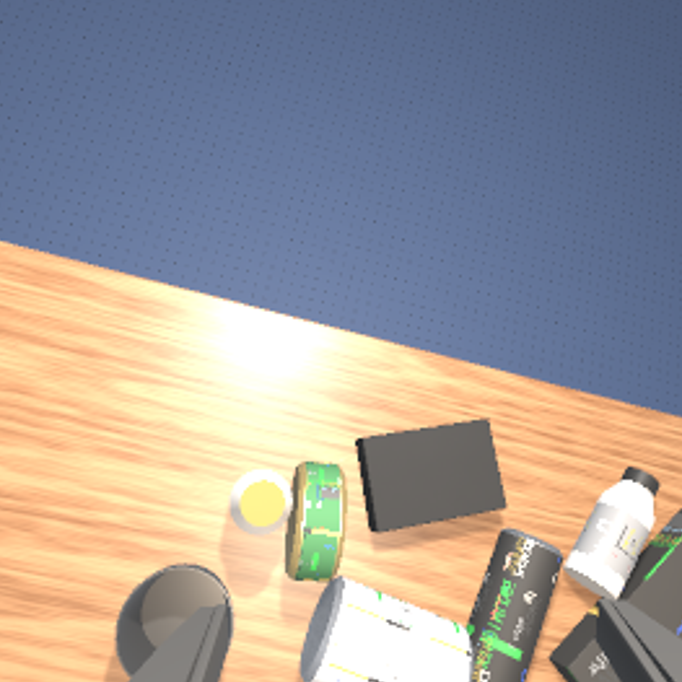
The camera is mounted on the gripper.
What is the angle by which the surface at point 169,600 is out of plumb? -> 90 degrees
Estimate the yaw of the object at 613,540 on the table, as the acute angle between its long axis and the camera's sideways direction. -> 53 degrees
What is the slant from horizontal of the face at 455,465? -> 0 degrees
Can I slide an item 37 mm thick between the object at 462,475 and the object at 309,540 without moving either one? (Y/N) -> N
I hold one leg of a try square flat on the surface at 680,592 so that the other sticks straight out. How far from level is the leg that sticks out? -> 90 degrees
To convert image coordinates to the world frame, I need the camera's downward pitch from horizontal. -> 73 degrees
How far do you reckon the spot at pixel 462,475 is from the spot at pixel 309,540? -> 149 mm
